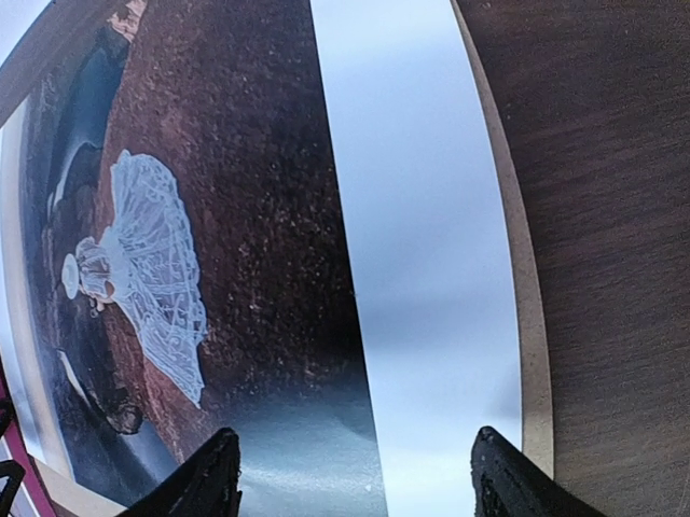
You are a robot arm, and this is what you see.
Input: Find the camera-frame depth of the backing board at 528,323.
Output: I'd say 4.0 in.
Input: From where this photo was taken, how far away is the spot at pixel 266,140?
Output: Maybe 4.9 in.
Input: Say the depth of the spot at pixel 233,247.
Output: I'd estimate 5.2 in.
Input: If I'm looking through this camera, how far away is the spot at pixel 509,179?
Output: 4.0 in.
